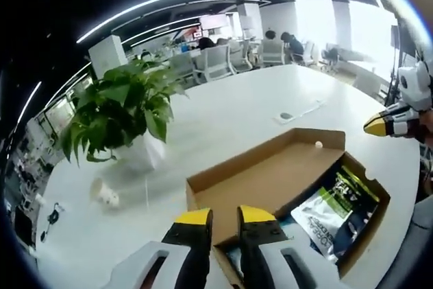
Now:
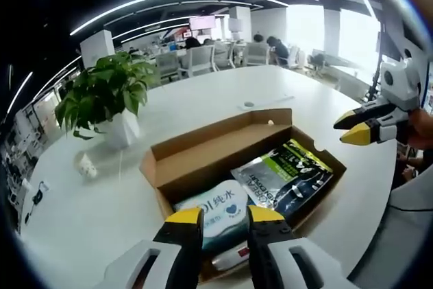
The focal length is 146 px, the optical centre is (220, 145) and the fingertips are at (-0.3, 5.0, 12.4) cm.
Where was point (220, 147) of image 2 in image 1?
[266, 176]
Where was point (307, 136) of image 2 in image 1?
[359, 163]
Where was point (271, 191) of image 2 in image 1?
[331, 231]
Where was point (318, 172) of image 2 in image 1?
[368, 203]
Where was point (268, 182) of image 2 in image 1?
[327, 221]
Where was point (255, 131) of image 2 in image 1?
[303, 155]
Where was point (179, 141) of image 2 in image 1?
[221, 169]
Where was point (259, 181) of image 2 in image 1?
[319, 222]
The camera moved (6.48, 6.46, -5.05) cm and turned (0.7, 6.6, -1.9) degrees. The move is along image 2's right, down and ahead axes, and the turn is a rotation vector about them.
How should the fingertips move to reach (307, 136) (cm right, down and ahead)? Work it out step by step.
Match in image 1: (359, 163)
Lens distortion: too large to triangulate
Estimated depth: about 25.5 cm
Right of the camera: about 17.6 cm
Down from the camera: about -1.9 cm
Offset = (right, down, depth) - fingertips = (17.6, -1.9, 25.5) - (-0.3, 5.0, 12.4) = (17.9, -6.9, 13.1) cm
Is that point where the fingertips would close? no
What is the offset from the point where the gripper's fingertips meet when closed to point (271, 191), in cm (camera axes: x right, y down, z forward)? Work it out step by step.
Match in image 1: (331, 231)
Lens distortion: too large to triangulate
Estimated depth: about 20.5 cm
Right of the camera: about 7.8 cm
Down from the camera: about 6.9 cm
Offset = (right, down, depth) - fingertips = (7.8, 6.9, 20.5) - (-0.3, 5.0, 12.4) = (8.1, 1.9, 8.1) cm
Is that point where the fingertips would close? no
